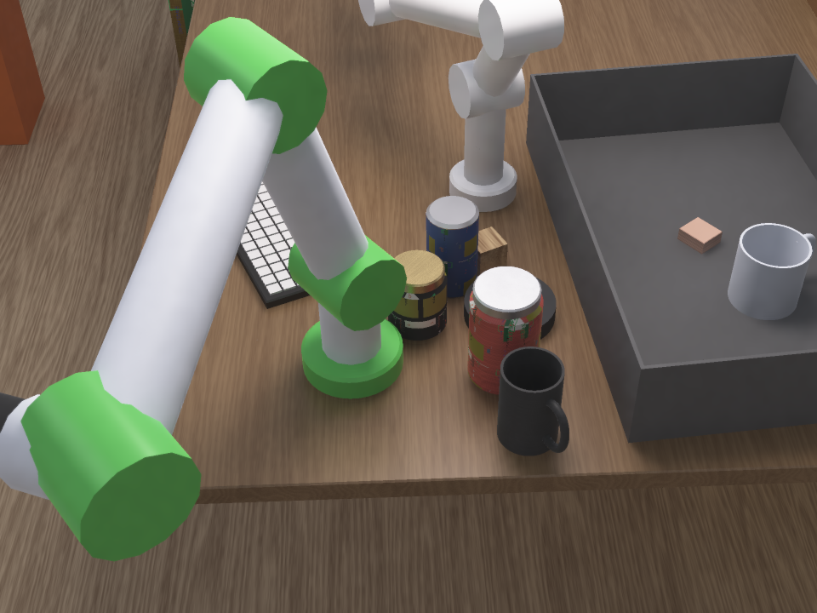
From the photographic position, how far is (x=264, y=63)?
1009 mm

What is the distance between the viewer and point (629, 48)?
1.939 meters

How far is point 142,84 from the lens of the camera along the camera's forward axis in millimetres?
3073

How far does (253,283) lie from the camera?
4.933ft

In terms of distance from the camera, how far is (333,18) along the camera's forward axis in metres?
2.031

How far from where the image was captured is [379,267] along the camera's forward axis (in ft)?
4.095

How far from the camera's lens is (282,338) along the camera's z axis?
143.3cm

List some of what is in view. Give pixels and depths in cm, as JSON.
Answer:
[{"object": "jar", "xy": [501, 321], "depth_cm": 127.3}, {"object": "can", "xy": [454, 240], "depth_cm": 141.2}]

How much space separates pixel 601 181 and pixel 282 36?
66.4 centimetres

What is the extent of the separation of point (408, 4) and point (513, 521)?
93.7 centimetres

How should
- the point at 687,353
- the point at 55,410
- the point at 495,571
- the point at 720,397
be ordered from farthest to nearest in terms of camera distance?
the point at 495,571 > the point at 687,353 > the point at 720,397 > the point at 55,410

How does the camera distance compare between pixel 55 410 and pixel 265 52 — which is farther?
pixel 265 52

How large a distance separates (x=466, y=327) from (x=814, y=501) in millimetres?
921

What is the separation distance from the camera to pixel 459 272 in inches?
57.04

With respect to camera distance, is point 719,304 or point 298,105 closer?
point 298,105

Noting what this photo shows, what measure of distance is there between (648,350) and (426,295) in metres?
0.283

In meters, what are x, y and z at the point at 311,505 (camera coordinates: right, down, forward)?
(-0.173, 0.353, 2.031)

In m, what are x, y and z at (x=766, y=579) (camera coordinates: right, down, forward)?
(0.596, 0.454, 1.903)
